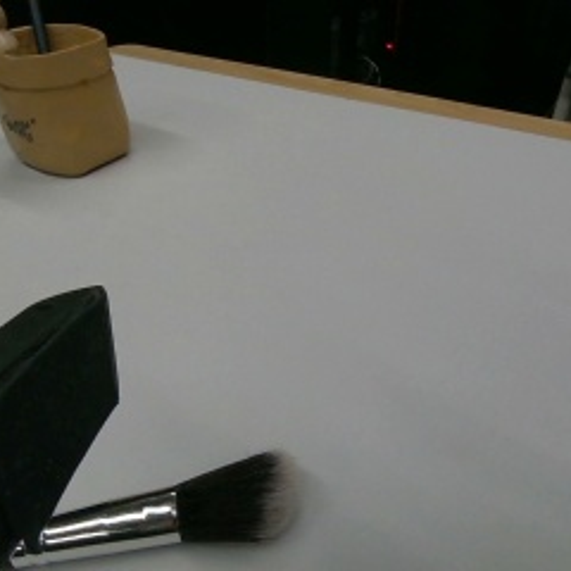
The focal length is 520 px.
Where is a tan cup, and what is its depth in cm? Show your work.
Pixel: (58, 101)
Edge pixels: (46, 52), (76, 174)
Apparent size = √((76 - 46)² + (174 - 52)²) = 126 px
Physical size ≈ 7.3 cm
Depth = focal length × physical size / apparent size = 520 × 7.3 / 126 = 30.1 cm
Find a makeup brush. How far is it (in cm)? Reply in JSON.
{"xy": [170, 515], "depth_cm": 14.7}
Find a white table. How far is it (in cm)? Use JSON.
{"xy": [429, 239], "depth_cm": 27.4}
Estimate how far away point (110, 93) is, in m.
0.329
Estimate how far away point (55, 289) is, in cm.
24.4
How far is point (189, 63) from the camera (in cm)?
58.4
